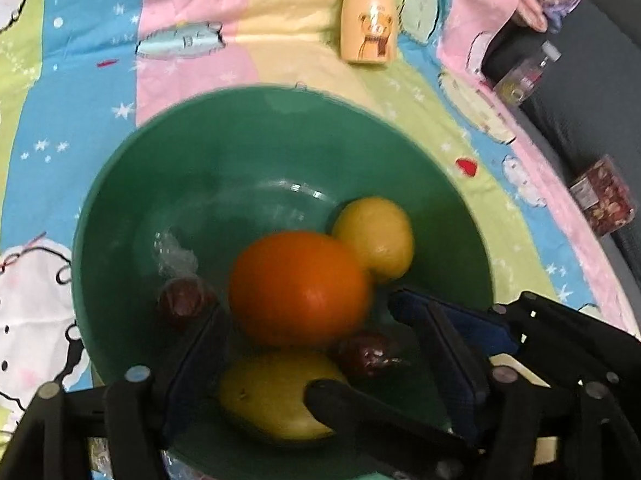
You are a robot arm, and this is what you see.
Q1. Give your best guess for how wide the orange located at (x=298, y=289) is. (in mm) Roughly is fine. Don't use digits.
A1. sixty-four millimetres

Q2. What distance separates the bottle located at (x=368, y=36) from the orange located at (x=298, y=289)? (in mm) Roughly is fine. Don't use digits.
A2. three hundred twenty-two millimetres

Q3. the depth at the green bowl? (in mm) Roughly is fine. Don't use digits.
A3. two hundred eight millimetres

